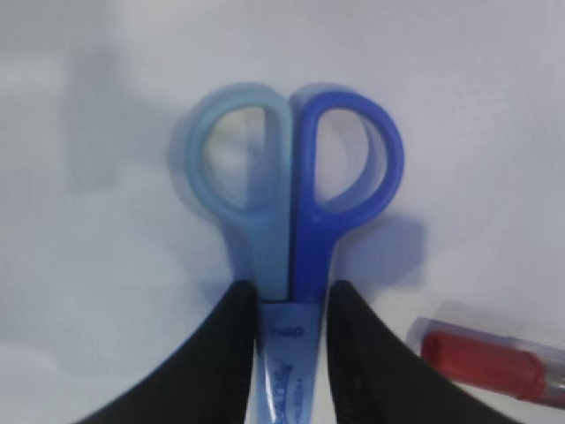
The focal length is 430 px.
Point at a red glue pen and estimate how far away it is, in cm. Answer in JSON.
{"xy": [526, 375], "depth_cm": 12.3}
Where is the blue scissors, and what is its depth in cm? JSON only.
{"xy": [293, 234], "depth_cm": 11.1}
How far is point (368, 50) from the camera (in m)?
0.106
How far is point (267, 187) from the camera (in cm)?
11.1
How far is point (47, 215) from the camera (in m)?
0.110
